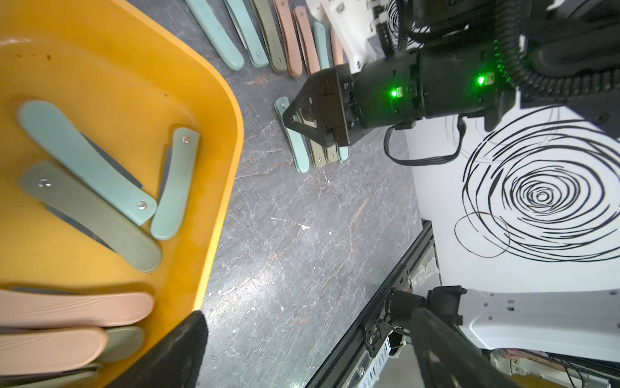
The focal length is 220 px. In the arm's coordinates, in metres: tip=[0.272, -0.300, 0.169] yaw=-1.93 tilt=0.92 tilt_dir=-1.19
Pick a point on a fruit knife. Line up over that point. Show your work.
Fruit knife: at (86, 157)
Where the gripper would land: (192, 265)
Gap right in the picture ≈ -0.077 m
Gap up in the picture ≈ 0.083 m
Picture right, in the arm's axes = (cos(yaw), sin(yaw)) = (cos(-1.93), sin(-1.93)) = (-0.352, -0.936)
Picture up, in the arm's axes = (-sin(yaw), cos(yaw)) = (0.936, -0.352)
Move = gap right × picture right + gap up × picture up = -0.077 × (-0.352, -0.936) + 0.083 × (0.936, -0.352) = (0.105, 0.043) m
New position = tip + move = (0.272, -0.300) + (0.105, 0.043) = (0.377, -0.257) m
Distance to move = √(0.105² + 0.043²) = 0.113 m
Lined up already (within 0.02 m)? 0.113 ≥ 0.02, so no
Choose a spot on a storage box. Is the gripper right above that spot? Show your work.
Storage box: at (231, 141)
Where the gripper would land: (192, 265)
Gap right in the picture ≈ 0.008 m
Gap up in the picture ≈ 0.101 m
Picture right, in the arm's axes = (cos(yaw), sin(yaw)) = (cos(-1.93), sin(-1.93)) = (-0.352, -0.936)
Picture up, in the arm's axes = (-sin(yaw), cos(yaw)) = (0.936, -0.352)
Move = gap right × picture right + gap up × picture up = 0.008 × (-0.352, -0.936) + 0.101 × (0.936, -0.352) = (0.092, -0.043) m
New position = tip + move = (0.272, -0.300) + (0.092, -0.043) = (0.364, -0.343) m
Distance to move = √(0.092² + (-0.043)²) = 0.102 m
Lined up (within 0.02 m)? 0.102 ≥ 0.02, so no
